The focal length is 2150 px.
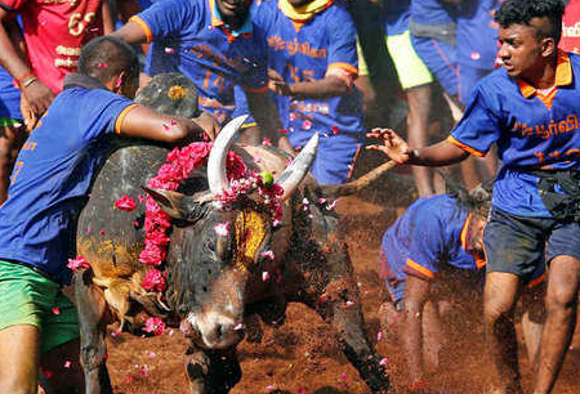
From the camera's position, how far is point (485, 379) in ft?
47.1

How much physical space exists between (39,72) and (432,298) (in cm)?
344

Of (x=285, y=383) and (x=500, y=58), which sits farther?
(x=285, y=383)

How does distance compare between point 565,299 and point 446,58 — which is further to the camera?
point 446,58

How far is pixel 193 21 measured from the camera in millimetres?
16558

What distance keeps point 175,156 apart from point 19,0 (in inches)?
189

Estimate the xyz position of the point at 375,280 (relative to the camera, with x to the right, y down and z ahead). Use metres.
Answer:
(0.73, 0.70, 18.20)

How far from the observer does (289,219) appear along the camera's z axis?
39.9 feet

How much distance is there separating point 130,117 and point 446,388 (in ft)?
13.4

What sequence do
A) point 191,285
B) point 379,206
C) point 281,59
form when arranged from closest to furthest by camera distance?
point 191,285 → point 281,59 → point 379,206

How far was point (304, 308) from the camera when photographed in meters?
17.0

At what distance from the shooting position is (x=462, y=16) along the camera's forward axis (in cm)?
2027

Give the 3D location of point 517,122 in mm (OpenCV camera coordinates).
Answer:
(1279, -417, 12120)

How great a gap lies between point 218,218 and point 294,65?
24.9 ft

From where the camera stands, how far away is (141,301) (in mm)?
11222

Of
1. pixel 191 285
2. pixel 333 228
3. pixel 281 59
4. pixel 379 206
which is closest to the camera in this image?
pixel 191 285

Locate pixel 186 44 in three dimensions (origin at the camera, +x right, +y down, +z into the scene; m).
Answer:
(-0.80, -1.18, 16.66)

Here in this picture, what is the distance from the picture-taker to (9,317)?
10538 mm

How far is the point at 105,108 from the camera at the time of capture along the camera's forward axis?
1073 centimetres

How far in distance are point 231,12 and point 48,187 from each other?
5.69 m

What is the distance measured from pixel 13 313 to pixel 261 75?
7079 millimetres

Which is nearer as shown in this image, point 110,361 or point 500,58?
point 500,58

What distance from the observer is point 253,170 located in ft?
38.6
